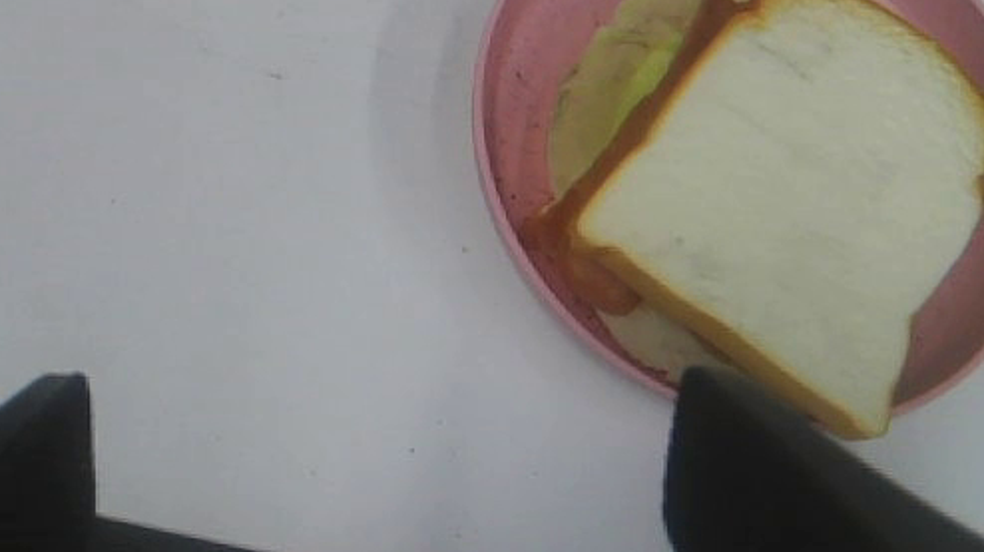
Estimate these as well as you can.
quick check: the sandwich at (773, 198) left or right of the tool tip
Confirmed: right.
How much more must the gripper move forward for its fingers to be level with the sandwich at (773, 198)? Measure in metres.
Around 0.198 meters forward.
